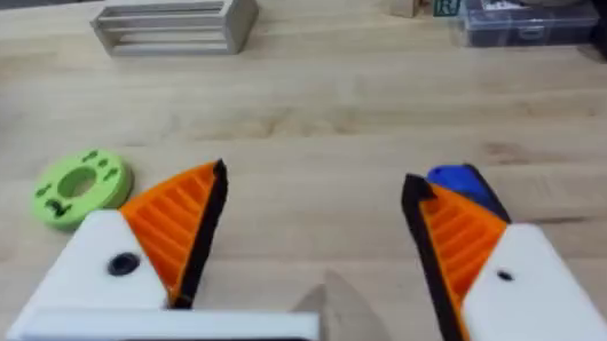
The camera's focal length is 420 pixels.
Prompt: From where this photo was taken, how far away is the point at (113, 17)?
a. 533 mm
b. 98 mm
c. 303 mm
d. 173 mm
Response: a. 533 mm

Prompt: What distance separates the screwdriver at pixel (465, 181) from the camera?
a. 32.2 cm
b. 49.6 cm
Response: a. 32.2 cm

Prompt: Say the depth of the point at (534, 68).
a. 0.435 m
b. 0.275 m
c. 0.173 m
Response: a. 0.435 m

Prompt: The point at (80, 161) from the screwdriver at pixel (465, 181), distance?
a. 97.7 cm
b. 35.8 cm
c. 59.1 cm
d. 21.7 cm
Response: b. 35.8 cm

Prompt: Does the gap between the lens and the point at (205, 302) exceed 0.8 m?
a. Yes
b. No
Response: b. No

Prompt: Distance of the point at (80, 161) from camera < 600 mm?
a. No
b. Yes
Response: b. Yes

